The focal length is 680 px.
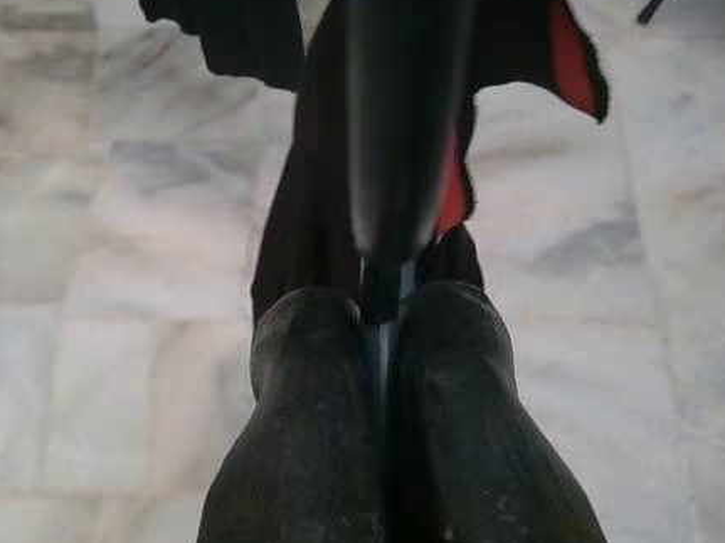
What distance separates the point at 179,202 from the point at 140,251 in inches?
4.09

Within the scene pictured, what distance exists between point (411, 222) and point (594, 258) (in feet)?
3.22

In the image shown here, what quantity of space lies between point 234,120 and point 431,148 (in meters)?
1.12

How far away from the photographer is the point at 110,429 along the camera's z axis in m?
0.84

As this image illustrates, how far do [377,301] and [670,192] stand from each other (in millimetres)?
1092

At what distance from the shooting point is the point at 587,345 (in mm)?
926

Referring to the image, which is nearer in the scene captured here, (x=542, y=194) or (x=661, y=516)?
(x=661, y=516)

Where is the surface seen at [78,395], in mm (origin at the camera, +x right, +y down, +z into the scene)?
(-377, 165, 864)

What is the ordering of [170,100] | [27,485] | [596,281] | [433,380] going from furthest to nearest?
1. [170,100]
2. [596,281]
3. [27,485]
4. [433,380]

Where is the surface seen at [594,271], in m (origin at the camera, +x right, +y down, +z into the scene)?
(0.330, 0.001, 0.988)

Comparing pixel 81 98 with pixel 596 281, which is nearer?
pixel 596 281

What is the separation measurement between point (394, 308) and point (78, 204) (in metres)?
1.07

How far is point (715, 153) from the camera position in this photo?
1.10m

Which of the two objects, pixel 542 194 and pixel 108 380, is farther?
pixel 542 194

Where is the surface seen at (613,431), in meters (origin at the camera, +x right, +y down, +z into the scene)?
(0.315, 0.202, 0.863)

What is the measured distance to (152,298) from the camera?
946 millimetres

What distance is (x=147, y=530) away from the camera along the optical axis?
77.9 cm

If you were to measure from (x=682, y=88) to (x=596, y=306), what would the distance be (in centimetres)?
47.3

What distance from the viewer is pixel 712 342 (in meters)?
0.93

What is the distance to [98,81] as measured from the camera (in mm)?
1206

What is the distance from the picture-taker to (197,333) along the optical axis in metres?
0.92

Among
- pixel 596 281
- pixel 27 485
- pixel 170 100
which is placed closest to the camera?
pixel 27 485

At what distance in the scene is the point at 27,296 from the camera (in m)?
0.94
